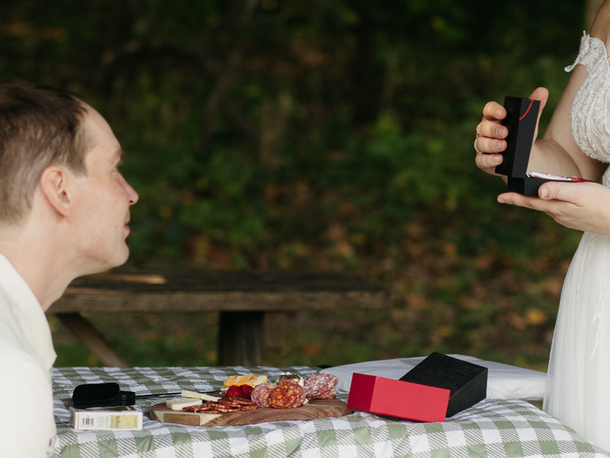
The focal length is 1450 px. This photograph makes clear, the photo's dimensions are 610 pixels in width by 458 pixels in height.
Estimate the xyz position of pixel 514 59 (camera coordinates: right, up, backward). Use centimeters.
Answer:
(179, 145, -1231)

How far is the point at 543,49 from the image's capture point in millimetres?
12790

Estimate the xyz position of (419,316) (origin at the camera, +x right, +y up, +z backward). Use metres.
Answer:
(0.70, -0.53, -8.81)

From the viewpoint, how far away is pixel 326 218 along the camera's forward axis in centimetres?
1019

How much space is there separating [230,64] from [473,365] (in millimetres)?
8492

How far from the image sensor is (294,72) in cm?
1227

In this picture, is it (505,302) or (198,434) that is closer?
(198,434)

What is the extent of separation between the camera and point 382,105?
38.1 ft

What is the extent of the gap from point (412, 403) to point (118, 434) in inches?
19.2

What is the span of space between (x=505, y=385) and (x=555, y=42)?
410 inches

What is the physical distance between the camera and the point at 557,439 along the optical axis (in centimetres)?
241

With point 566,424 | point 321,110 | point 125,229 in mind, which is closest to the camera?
point 125,229

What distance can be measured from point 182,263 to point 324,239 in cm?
103

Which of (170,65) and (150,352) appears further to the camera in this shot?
(170,65)

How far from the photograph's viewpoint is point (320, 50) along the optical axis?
12786mm

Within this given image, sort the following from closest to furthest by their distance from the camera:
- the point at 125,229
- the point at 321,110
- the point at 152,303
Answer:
the point at 125,229
the point at 152,303
the point at 321,110

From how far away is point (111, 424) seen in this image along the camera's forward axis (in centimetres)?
239

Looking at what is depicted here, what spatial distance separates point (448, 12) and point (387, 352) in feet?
17.3

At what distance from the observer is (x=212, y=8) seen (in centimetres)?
1304

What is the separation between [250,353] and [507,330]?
4183mm

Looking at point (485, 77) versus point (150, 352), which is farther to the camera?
point (485, 77)

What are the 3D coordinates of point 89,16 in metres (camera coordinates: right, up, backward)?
(-1.93, 1.93, -13.38)

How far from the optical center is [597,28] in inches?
115
